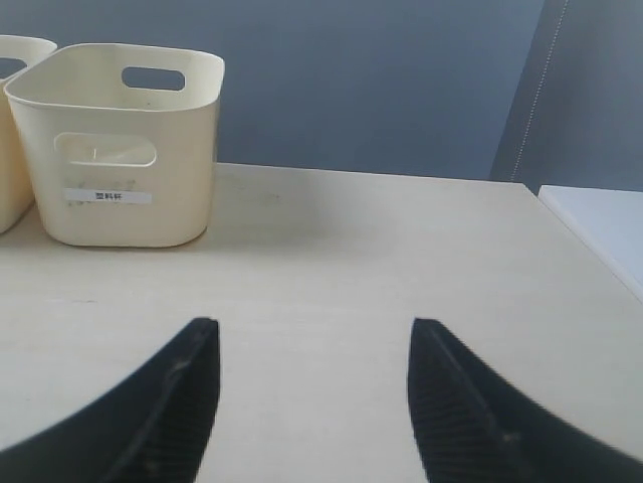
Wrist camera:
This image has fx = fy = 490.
Question: How far off is the spot at column 91, row 68 from whoever took this picture? Give it in centimetres. Format: JSON
Answer: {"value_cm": 58.8}

Question: Along the viewing direction, how far away is the spot at column 340, row 201? Give it in centimetres. Format: JSON
Answer: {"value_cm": 61.0}

Question: Okay, the spot at column 474, row 223 versus the spot at column 188, row 173: which one's closer to the camera? Format: JSON
Answer: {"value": "spot at column 188, row 173"}

